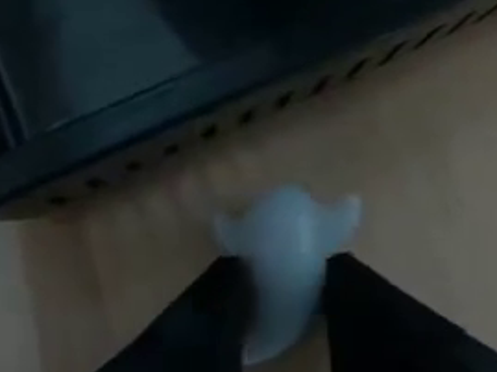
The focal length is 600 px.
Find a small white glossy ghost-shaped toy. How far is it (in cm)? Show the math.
Position in the image: (292, 230)
Endpoints: (280, 190), (311, 321)
Size in pixels = sqrt((311 - 280)^2 + (321 - 190)^2) = 135 px
True size ≈ 2.3 cm
Distance from the camera = focal length * true size / size in pixels = 600 * 2.3 / 135 = 10.2 cm
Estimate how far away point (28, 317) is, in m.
0.107
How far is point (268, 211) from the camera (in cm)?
10.3
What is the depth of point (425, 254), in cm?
10.7
